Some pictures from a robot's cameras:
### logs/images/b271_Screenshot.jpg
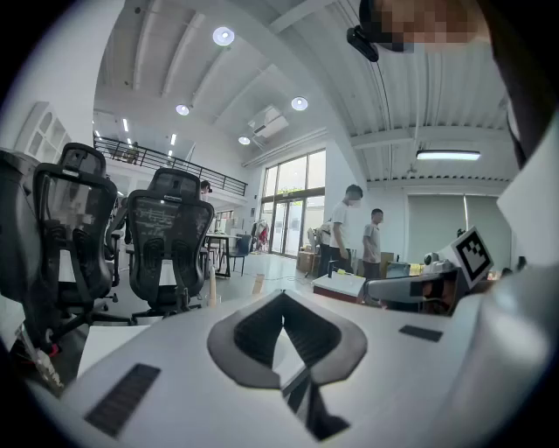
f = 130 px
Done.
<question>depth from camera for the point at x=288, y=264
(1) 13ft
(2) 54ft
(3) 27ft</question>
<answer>(1)</answer>
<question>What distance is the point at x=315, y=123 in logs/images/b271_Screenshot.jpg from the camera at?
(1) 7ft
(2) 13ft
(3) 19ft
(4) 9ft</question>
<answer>(2)</answer>
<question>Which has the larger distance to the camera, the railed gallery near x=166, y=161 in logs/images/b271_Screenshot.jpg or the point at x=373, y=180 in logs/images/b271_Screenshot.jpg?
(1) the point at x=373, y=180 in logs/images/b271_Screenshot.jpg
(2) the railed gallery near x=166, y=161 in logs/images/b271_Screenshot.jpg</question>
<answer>(2)</answer>
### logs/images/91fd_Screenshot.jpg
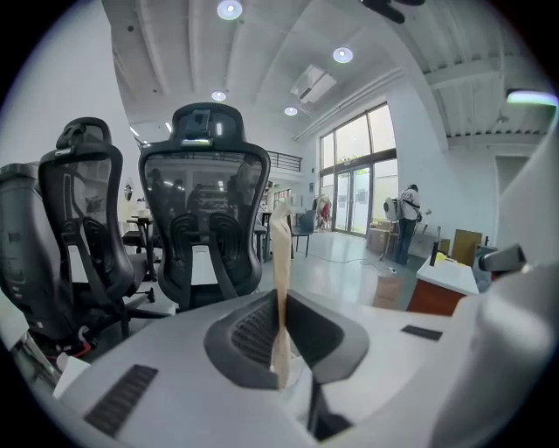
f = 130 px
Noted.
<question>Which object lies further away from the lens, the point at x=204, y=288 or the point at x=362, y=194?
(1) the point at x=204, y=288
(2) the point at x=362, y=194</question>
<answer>(2)</answer>
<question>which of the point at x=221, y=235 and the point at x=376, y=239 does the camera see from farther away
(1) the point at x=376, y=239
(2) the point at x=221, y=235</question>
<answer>(1)</answer>
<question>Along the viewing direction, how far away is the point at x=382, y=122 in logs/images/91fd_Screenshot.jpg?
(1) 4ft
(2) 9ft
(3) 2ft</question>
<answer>(2)</answer>
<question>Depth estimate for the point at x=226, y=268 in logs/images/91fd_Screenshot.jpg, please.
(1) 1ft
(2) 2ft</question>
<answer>(2)</answer>
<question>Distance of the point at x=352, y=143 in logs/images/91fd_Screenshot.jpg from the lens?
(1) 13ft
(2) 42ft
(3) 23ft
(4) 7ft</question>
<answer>(1)</answer>
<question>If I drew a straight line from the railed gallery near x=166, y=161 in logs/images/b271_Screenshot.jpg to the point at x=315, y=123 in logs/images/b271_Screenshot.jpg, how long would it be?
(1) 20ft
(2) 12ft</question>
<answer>(1)</answer>
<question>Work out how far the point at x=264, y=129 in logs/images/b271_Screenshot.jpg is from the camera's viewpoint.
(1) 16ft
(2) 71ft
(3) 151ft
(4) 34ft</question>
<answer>(1)</answer>
